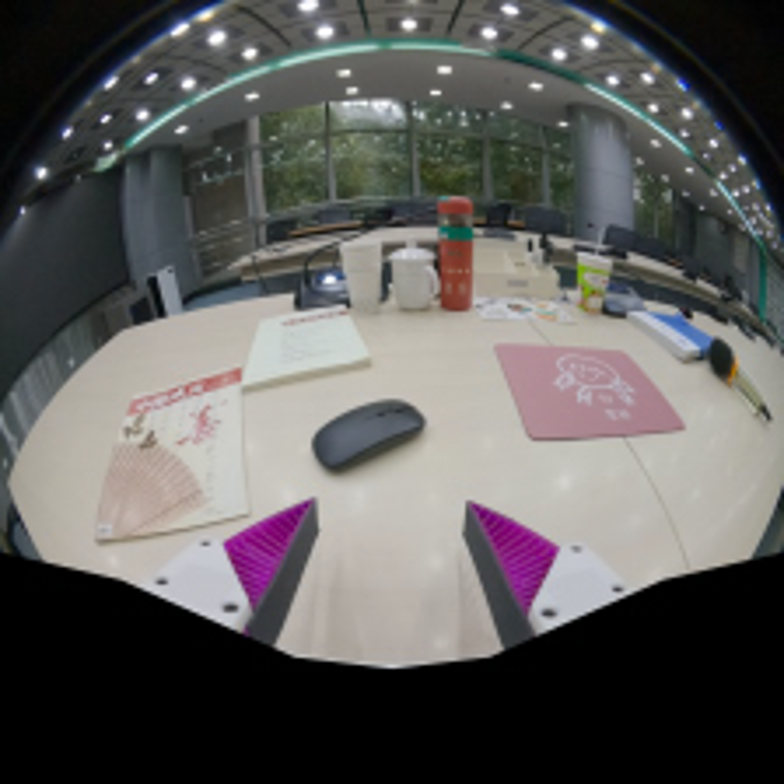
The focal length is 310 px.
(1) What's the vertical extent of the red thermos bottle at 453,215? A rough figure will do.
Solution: About 21 centimetres.
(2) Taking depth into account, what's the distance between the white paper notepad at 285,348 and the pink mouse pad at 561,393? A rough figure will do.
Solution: About 41 centimetres.
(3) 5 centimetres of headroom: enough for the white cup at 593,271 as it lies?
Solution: No.
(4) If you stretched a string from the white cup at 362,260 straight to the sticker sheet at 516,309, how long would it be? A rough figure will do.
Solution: About 32 centimetres.
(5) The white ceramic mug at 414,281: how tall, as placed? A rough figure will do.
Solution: About 12 centimetres.
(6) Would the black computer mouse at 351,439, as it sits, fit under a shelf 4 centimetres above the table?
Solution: Yes.
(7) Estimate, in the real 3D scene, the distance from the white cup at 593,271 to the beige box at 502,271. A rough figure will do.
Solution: About 22 centimetres.
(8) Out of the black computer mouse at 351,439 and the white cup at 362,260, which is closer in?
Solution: The black computer mouse.
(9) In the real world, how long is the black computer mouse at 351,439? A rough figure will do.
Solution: About 10 centimetres.
